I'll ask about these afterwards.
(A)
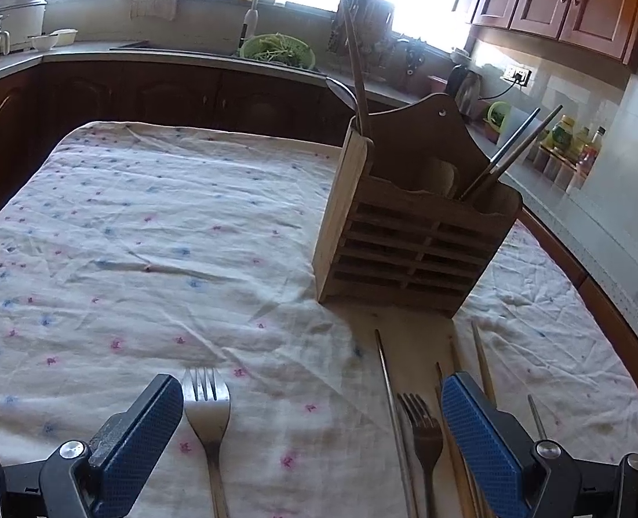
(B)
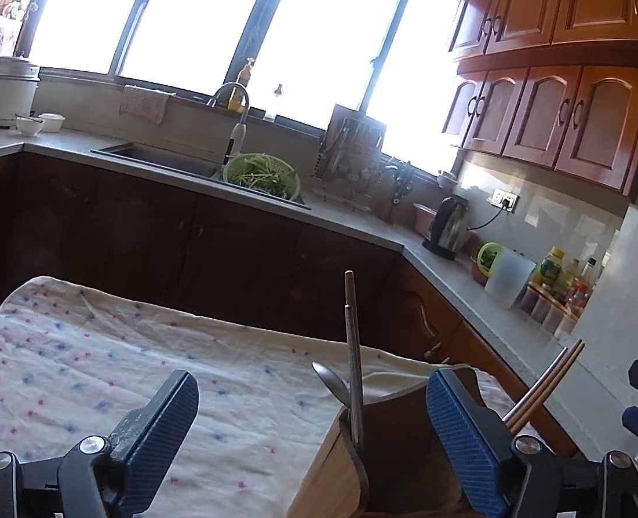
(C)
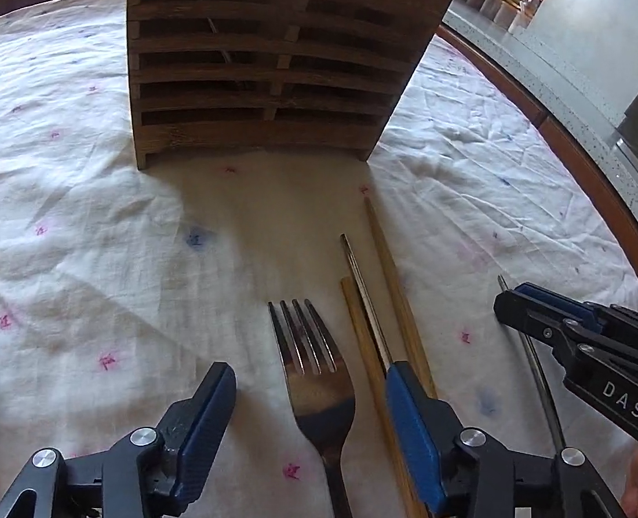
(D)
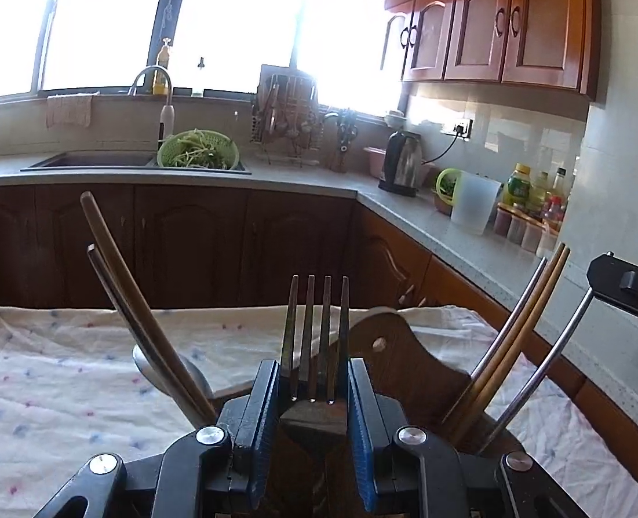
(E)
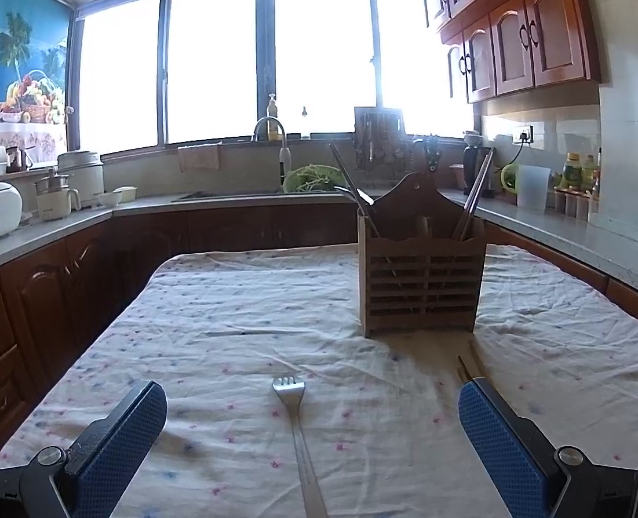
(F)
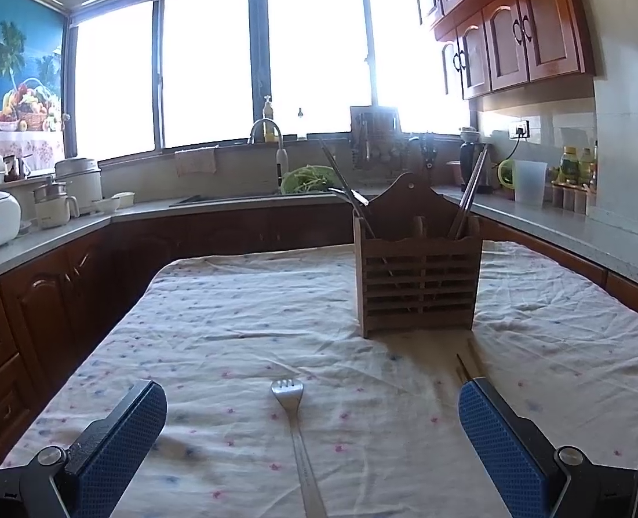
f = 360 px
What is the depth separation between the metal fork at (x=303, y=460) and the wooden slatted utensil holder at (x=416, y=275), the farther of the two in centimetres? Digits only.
16.5

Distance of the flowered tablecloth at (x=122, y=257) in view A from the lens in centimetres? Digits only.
27.1

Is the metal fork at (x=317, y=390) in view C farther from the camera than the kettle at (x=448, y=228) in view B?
No

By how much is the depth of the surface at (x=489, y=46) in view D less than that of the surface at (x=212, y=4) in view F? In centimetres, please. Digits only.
88.0

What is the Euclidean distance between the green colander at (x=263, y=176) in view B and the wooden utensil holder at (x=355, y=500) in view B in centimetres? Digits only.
129.7

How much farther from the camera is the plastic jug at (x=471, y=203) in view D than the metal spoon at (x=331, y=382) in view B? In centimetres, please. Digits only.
73.3

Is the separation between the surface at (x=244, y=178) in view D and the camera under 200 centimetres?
Yes

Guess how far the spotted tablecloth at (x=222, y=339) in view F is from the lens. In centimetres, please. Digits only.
41.2

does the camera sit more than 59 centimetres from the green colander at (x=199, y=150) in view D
Yes

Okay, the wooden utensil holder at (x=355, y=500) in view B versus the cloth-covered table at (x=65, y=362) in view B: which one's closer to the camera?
wooden utensil holder

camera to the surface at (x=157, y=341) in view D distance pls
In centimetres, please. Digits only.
9.7

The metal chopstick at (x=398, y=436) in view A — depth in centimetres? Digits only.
21.2

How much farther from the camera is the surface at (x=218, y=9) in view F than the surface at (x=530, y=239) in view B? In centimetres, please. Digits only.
47.4

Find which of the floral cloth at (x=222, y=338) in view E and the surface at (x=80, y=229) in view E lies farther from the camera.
surface at (x=80, y=229) in view E

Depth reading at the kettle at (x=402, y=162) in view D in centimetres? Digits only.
125.0

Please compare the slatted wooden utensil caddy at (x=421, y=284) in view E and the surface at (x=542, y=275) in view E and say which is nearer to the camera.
slatted wooden utensil caddy at (x=421, y=284) in view E

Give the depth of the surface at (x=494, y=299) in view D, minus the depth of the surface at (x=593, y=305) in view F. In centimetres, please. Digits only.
17.9

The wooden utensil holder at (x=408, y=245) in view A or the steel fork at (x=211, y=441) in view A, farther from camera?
wooden utensil holder

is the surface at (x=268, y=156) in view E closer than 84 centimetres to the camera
No

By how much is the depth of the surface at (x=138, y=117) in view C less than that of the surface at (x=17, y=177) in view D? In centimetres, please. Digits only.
65.5

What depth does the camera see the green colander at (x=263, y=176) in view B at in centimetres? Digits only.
134.9

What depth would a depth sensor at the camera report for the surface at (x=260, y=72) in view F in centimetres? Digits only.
191.5

